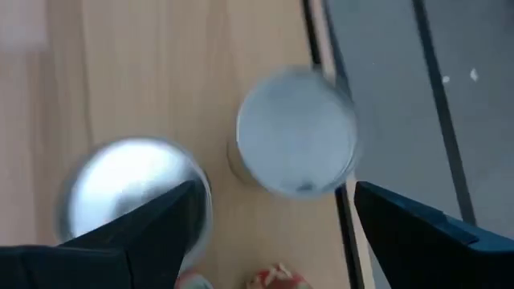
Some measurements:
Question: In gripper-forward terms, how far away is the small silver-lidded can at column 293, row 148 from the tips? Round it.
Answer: It's 4 centimeters.

